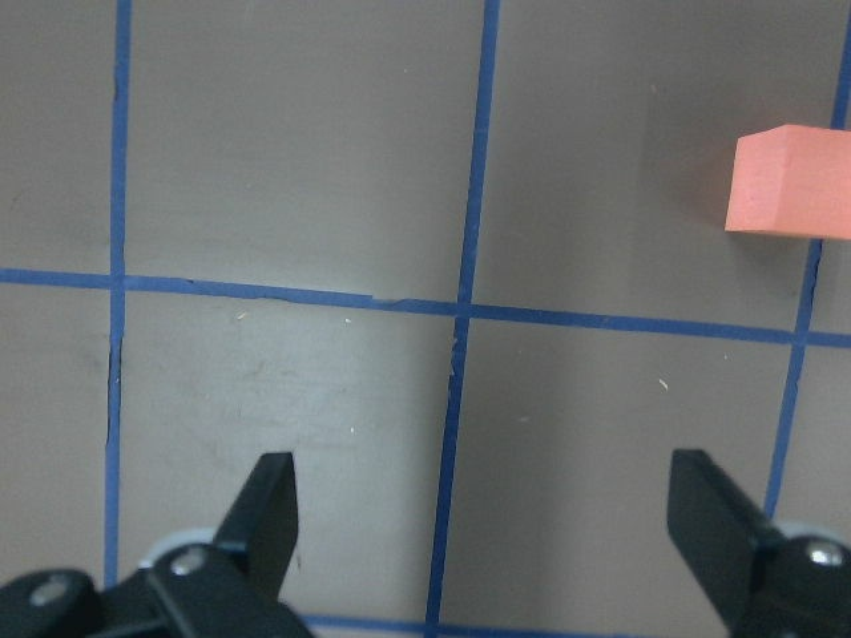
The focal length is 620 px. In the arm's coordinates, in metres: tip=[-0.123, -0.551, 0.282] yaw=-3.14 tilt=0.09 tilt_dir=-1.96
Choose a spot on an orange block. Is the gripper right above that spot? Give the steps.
Orange block: pixel (790, 189)
Going straight down, the gripper lands at: (448, 323)
Error right in the image: about 0.203 m
Error up in the image: about 0.087 m
Image right, in the arm's axes = (cos(yaw), sin(yaw)) = (cos(-3.14), sin(-3.14)) = (-1.000, -0.002)
Image up, in the arm's axes = (-sin(yaw), cos(yaw)) = (0.002, -1.000)
Move = error right * image right + error up * image up = 0.203 * (-1.000, -0.002) + 0.087 * (0.002, -1.000) = (-0.203, -0.087) m
New position = tip + move = (-0.123, -0.551) + (-0.203, -0.087) = (-0.326, -0.638) m
Length of the move = sqrt((-0.203)^2 + (-0.087)^2) = 0.221 m
Lined up (within 0.02 m)? 0.221 >= 0.02, so no
